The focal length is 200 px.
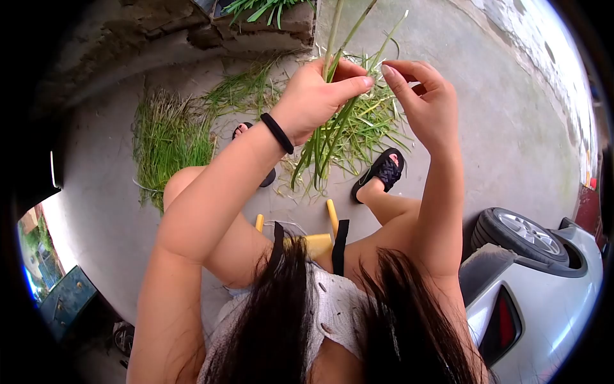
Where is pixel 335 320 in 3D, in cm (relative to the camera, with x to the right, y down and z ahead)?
(2.5, 16.7, 21.4)

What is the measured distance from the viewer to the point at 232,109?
65.9cm

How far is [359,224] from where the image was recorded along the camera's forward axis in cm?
80.3

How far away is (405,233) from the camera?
0.315m

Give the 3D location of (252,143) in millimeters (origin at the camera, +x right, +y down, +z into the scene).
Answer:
(-60, -46, 175)

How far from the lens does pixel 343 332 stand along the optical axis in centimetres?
18.9

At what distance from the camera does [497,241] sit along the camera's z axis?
48.5 cm

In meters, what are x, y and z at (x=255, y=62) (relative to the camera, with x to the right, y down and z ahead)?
(-0.226, -0.484, 0.594)

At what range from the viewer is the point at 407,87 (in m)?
0.170

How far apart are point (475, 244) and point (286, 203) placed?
2.934 feet

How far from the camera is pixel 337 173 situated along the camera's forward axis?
0.744 meters

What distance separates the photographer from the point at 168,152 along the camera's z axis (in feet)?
2.142

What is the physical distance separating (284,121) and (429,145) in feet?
0.498

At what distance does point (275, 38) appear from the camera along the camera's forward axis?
49.1 cm

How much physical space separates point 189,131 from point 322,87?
2.480 ft
